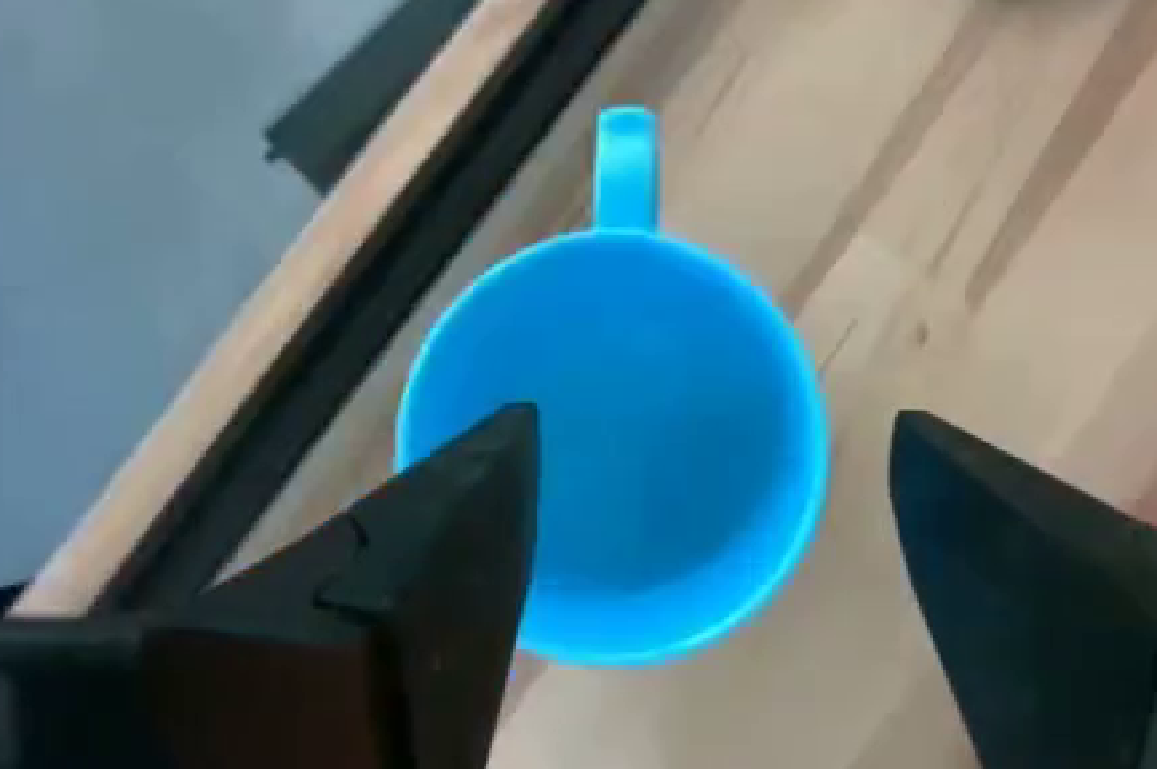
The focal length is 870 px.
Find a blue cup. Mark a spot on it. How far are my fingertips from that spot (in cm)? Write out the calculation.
Where the fingertips would meet: at (730, 454), depth ≈ 11.0 cm
Blue cup: at (621, 444), depth ≈ 20.2 cm
Forward = object depth - fingertip depth = 20.2 - 11.0 = 9.2 cm
Right of the fingertips ≈ -1.7 cm
Down from the fingertips ≈ 1.4 cm
Straight-line distance = √(forward² + right² + down²) = √(9.2² + (-1.7)² + 1.4²) = 9.5 cm
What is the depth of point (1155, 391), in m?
0.262
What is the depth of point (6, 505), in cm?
112.3
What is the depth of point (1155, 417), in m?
0.261
